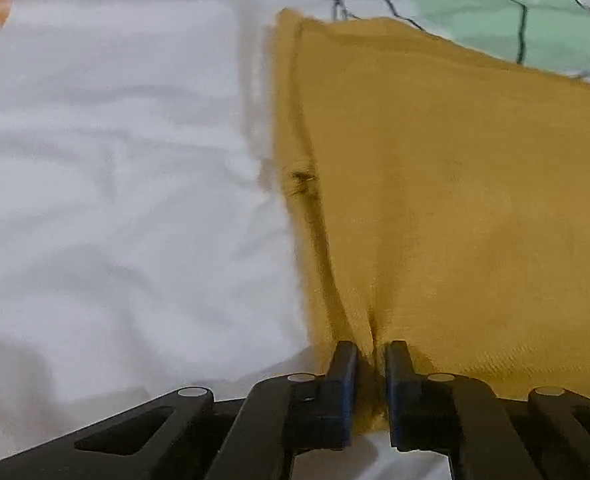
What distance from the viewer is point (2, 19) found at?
0.25m

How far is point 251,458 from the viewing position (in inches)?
2.84

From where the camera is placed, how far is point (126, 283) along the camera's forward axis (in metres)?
0.15

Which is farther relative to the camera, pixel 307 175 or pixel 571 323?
pixel 307 175

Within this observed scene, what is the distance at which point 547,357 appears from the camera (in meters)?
0.15

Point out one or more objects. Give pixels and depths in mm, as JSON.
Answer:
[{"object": "mustard yellow cloth", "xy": [545, 211], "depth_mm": 192}, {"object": "white bedsheet", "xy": [78, 144], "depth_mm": 190}]

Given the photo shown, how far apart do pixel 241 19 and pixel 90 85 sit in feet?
0.32

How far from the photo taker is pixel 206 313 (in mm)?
151

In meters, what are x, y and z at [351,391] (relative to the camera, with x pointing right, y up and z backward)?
(0.012, -0.033, -0.105)

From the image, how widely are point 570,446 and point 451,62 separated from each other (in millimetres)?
233

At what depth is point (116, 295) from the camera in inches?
5.93

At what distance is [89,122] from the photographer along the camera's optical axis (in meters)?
0.20

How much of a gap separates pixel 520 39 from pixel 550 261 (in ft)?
0.77

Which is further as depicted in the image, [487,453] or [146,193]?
[146,193]

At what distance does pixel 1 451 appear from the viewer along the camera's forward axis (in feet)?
0.36

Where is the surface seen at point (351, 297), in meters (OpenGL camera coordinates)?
(0.018, -0.018, -0.157)

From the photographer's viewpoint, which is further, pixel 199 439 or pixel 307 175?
pixel 307 175

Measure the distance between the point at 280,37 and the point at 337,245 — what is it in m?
0.14
